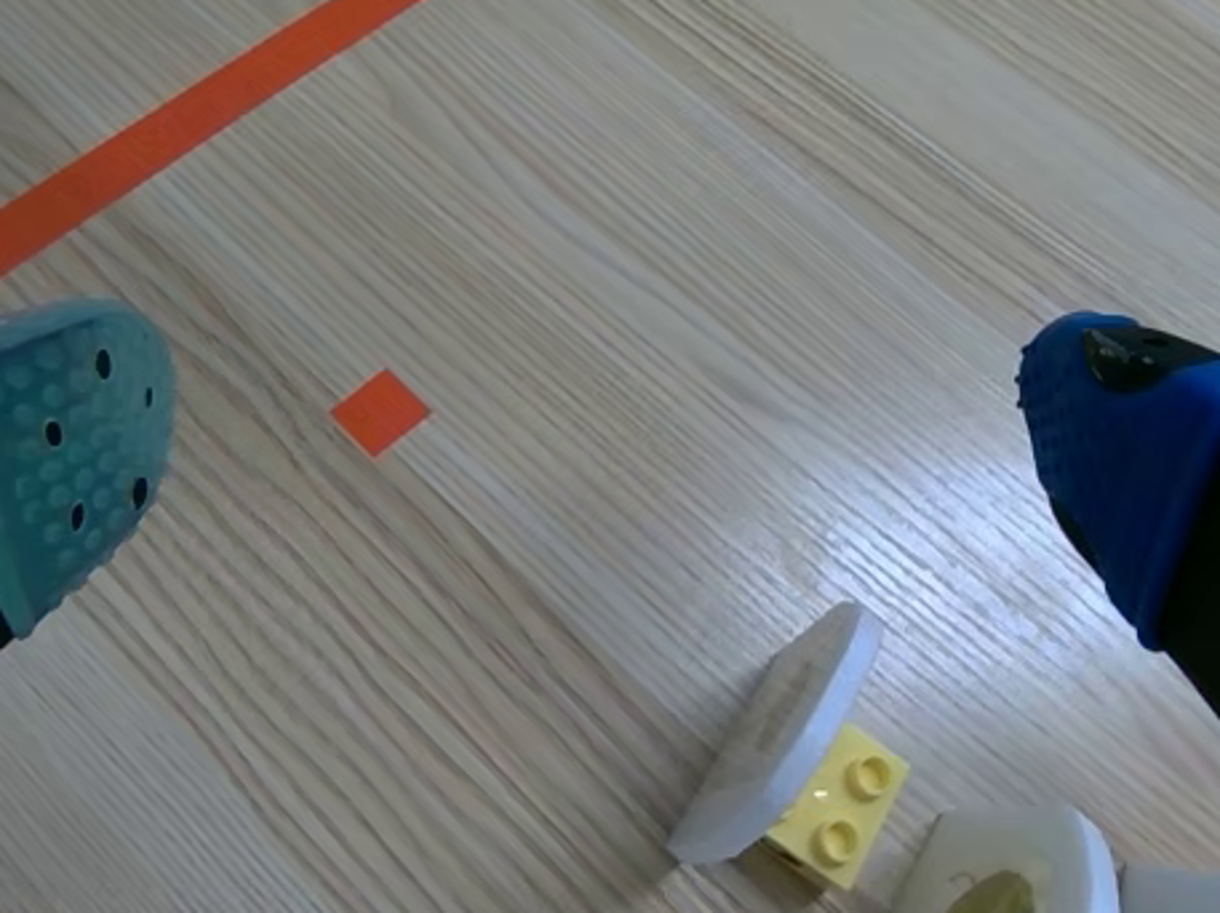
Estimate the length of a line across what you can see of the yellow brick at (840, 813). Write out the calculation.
Physical size ~ 3.2 cm
Edge pixels: (803, 868), (886, 750)
Apparent size = sqrt((886 - 803)**2 + (868 - 750)**2) = 144 px
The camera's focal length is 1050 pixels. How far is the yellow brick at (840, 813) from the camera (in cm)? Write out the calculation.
Distance = focal length * physical size / apparent size = 1050 * 3.2 / 144 = 23.3 cm
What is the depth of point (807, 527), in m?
0.289
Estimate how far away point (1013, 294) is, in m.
0.333
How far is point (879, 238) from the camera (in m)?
0.336
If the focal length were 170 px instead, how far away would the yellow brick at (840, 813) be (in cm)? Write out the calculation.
Distance = focal length * physical size / apparent size = 170 * 3.2 / 144 = 3.8 cm
